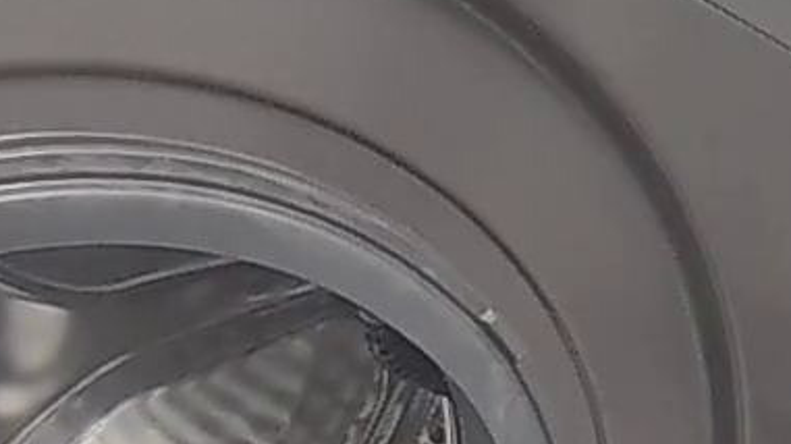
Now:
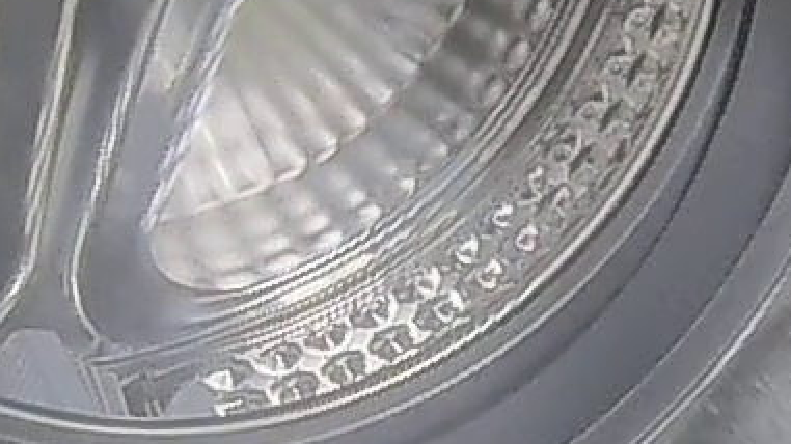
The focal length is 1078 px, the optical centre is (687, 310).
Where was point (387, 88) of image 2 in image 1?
out of view
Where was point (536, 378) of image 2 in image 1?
out of view
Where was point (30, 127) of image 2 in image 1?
out of view
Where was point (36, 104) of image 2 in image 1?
out of view
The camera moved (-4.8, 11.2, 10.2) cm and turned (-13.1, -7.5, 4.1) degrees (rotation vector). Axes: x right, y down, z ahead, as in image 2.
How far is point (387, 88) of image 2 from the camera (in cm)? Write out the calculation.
Same point in image 1: out of view, so can't triangulate
Depth ≈ 51.9 cm
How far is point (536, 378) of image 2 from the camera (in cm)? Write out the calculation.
Same point in image 1: out of view, so can't triangulate
Depth ≈ 34.8 cm
